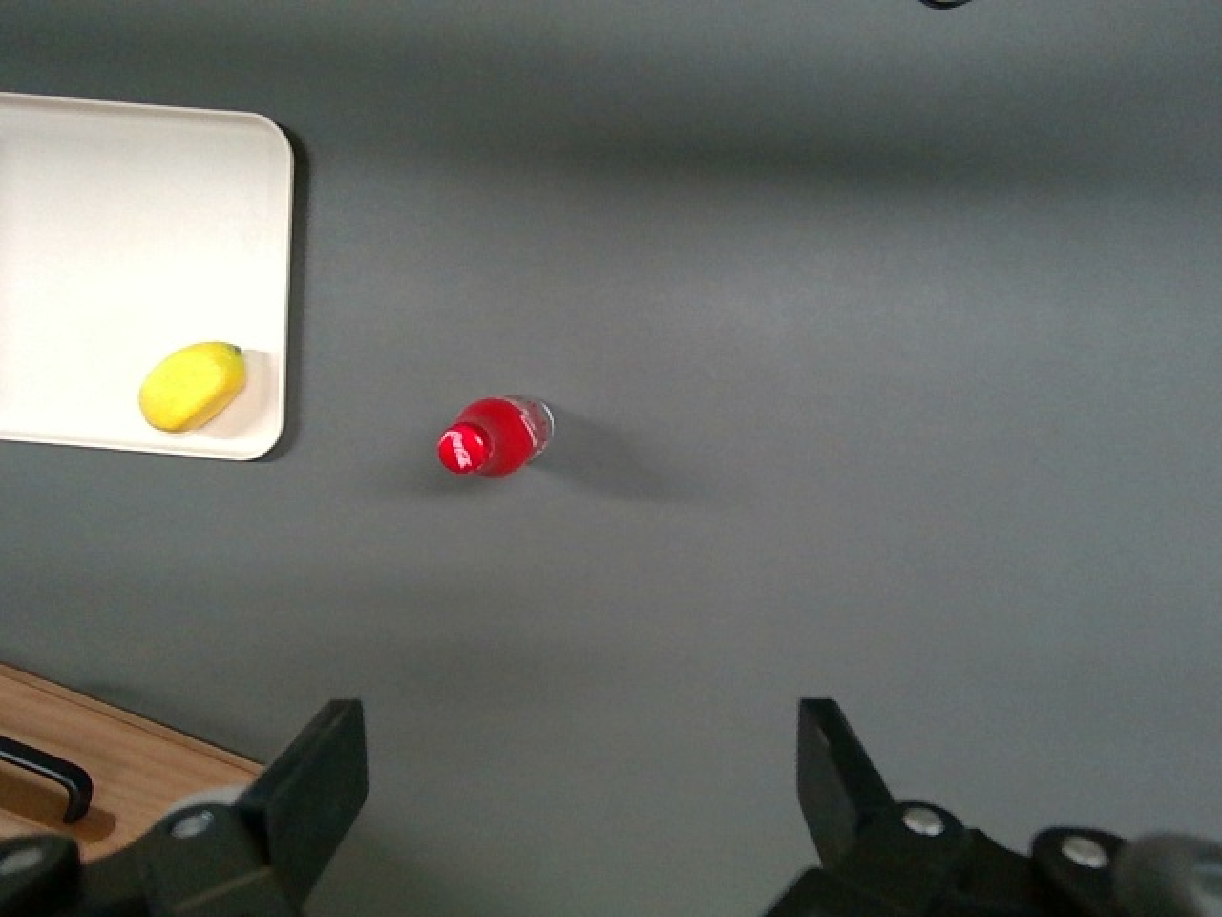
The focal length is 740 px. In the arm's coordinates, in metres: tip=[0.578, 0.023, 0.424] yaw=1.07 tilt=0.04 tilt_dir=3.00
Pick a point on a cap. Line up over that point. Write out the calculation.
Cap: at (464, 447)
Spot straight below the gripper: (619, 478)
Gap right in the image ≈ -0.079 m
Gap up in the image ≈ 0.039 m
Image right, in the arm's axes = (cos(yaw), sin(yaw)) = (cos(1.07), sin(1.07)) = (0.480, 0.877)
Image up, in the arm's axes = (-sin(yaw), cos(yaw)) = (-0.877, 0.480)
Move = gap right * image right + gap up * image up = -0.079 * (0.480, 0.877) + 0.039 * (-0.877, 0.480) = (-0.072, -0.051) m
Target = tip + move = (0.578, 0.023) + (-0.072, -0.051) = (0.506, -0.028) m
Length of the move = sqrt((-0.072)^2 + (-0.051)^2) = 0.088 m
Lined up already (within 0.02 m)? 0.088 >= 0.02, so no
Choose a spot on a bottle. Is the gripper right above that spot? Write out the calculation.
Bottle: at (499, 434)
Spot straight below the gripper: (619, 478)
Gap right in the image ≈ -0.067 m
Gap up in the image ≈ 0.043 m
Image right, in the arm's axes = (cos(yaw), sin(yaw)) = (cos(1.07), sin(1.07)) = (0.480, 0.877)
Image up, in the arm's axes = (-sin(yaw), cos(yaw)) = (-0.877, 0.480)
Move = gap right * image right + gap up * image up = -0.067 * (0.480, 0.877) + 0.043 * (-0.877, 0.480) = (-0.070, -0.038) m
Target = tip + move = (0.578, 0.023) + (-0.070, -0.038) = (0.508, -0.015) m
Length of the move = sqrt((-0.070)^2 + (-0.038)^2) = 0.080 m
Lined up (within 0.02 m)? 0.080 >= 0.02, so no
